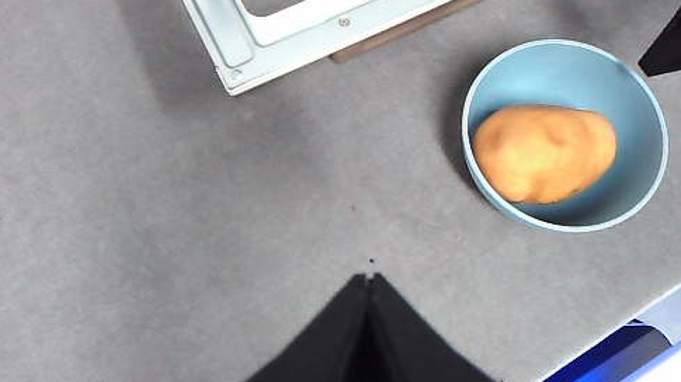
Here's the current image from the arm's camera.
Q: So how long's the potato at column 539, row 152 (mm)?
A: Roughly 83 mm.
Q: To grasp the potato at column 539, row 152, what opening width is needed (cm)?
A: Roughly 5.7 cm.
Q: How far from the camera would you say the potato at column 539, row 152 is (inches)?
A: Roughly 14.2 in.
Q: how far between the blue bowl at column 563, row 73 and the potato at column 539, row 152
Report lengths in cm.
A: Roughly 7.6 cm.
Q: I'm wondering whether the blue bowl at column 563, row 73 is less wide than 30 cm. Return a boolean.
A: True
